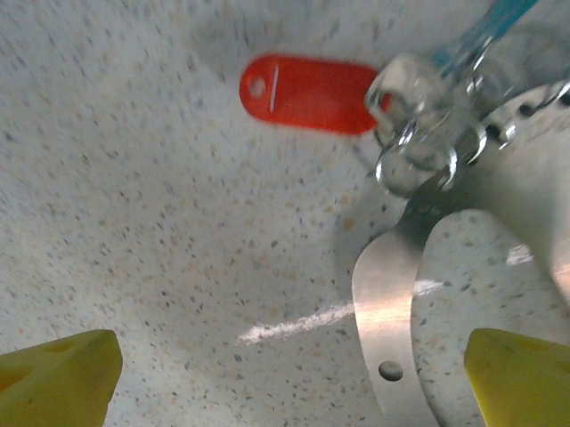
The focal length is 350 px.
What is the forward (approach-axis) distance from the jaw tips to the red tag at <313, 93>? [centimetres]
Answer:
5.1 centimetres
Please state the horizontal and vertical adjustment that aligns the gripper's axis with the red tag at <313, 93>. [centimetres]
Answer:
0.7 centimetres right and 5.8 centimetres up
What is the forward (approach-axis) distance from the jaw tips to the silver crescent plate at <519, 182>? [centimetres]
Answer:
3.1 centimetres
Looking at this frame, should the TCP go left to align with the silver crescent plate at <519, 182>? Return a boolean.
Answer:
false
